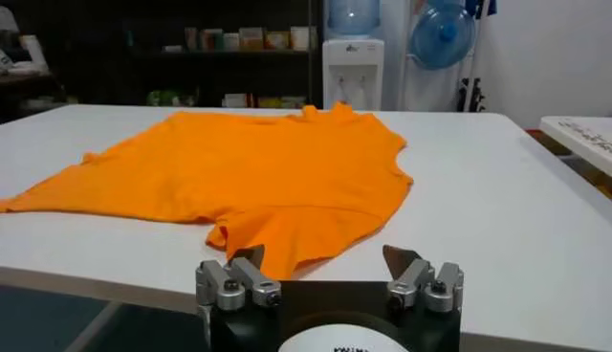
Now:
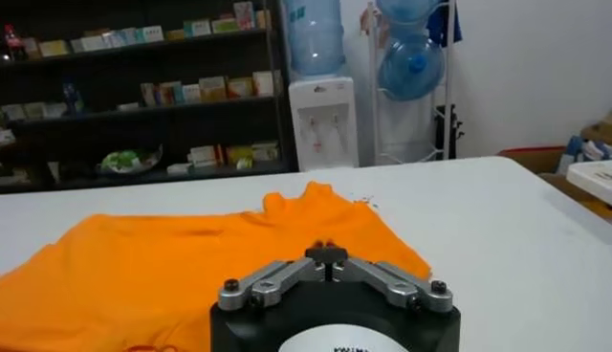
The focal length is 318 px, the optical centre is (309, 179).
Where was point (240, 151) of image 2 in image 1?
[270, 102]
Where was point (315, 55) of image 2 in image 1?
[351, 14]
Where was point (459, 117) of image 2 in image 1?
[482, 91]
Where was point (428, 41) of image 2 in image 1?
[463, 12]
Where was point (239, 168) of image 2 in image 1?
hidden
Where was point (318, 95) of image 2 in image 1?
[350, 54]
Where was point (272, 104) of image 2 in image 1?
[305, 59]
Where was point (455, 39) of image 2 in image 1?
[489, 12]
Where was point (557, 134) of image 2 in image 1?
hidden
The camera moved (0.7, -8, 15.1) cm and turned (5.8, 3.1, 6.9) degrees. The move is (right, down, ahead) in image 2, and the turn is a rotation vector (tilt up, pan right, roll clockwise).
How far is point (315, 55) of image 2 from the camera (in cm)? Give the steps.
In image 1: (351, 14)
Lens distortion: small
Without the rotation = (351, 14) rotated by (-5.8, -3.1, -6.9) degrees = (315, 51)
Shift in y = 51 - 55 = -4 px, too small to triangulate
Depth by eye: about 145.6 cm
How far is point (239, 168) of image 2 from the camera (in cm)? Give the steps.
In image 1: hidden, so can't triangulate
Depth by eye: about 170.9 cm
